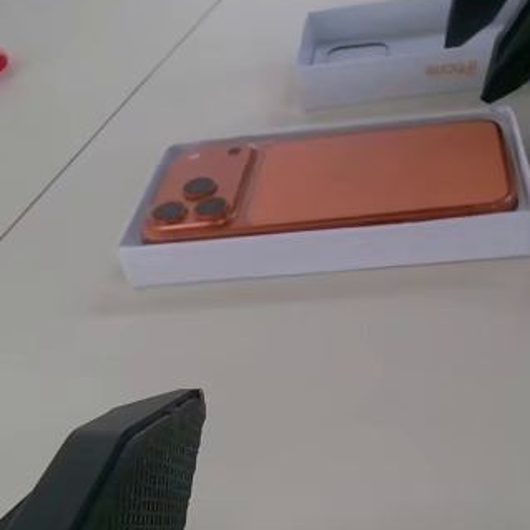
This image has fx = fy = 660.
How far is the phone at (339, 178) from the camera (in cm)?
29.2
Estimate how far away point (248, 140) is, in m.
0.326
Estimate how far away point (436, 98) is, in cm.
37.3
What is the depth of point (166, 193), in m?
0.294
